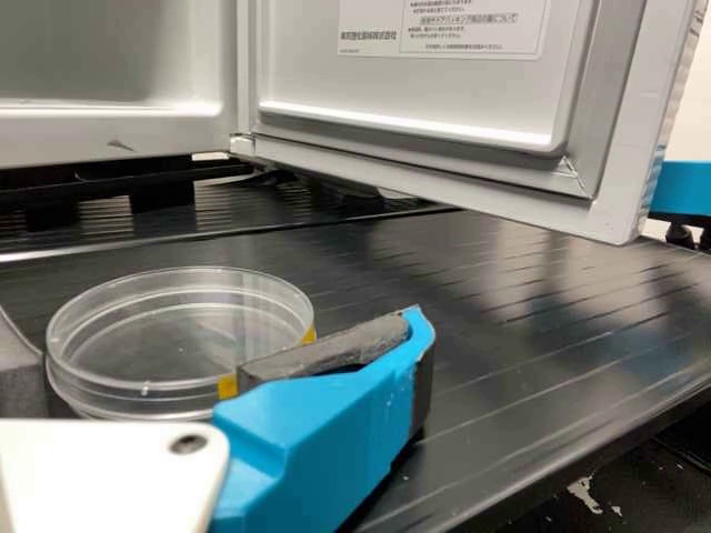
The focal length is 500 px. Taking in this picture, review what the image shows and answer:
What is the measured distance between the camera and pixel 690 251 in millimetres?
382

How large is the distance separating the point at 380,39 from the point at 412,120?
0.057 meters

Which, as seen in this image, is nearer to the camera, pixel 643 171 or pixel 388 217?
pixel 643 171

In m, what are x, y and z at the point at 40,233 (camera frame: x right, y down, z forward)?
(-0.197, -0.019, 0.319)

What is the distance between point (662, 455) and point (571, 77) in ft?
1.020

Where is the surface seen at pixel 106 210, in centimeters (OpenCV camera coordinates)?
(-18.6, -4.0, 38.3)

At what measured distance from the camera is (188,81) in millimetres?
448

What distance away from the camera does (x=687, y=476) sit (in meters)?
0.367

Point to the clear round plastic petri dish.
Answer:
(168,334)

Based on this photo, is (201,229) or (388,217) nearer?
(201,229)

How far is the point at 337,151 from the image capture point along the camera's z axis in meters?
0.363

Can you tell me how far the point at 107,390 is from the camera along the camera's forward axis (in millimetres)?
144

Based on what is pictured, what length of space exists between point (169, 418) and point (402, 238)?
24.5cm

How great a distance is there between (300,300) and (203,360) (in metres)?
0.044

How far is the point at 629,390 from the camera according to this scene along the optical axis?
0.195 metres

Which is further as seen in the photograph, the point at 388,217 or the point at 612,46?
the point at 388,217

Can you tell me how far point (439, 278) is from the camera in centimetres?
29.3

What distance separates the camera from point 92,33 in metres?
0.519
